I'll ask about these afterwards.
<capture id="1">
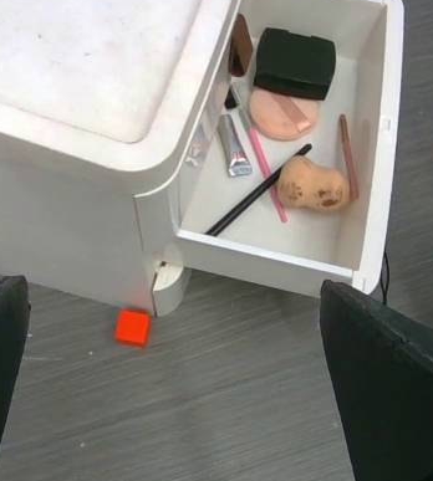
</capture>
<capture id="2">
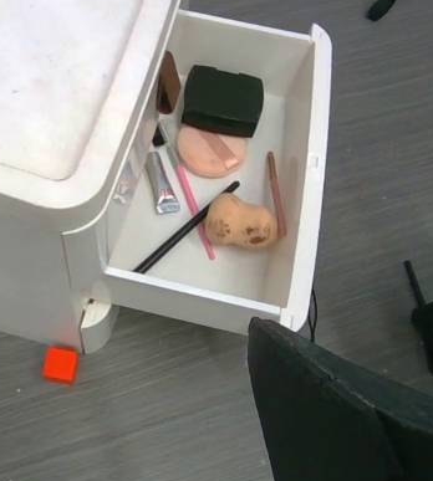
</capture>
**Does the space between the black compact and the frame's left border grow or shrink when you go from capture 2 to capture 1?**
grow

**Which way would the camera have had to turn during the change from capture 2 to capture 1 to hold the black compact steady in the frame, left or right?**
right

